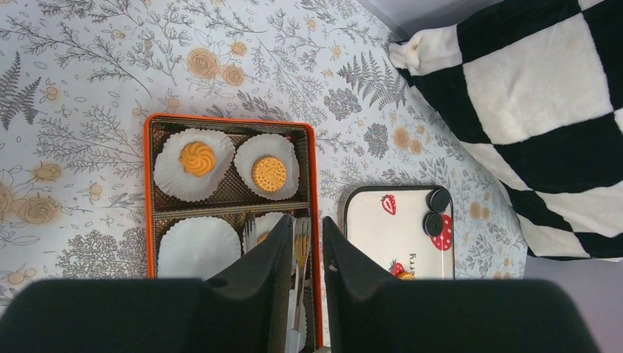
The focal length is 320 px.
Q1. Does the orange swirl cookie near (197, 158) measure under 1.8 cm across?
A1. No.

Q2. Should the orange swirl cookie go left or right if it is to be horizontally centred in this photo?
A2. Right.

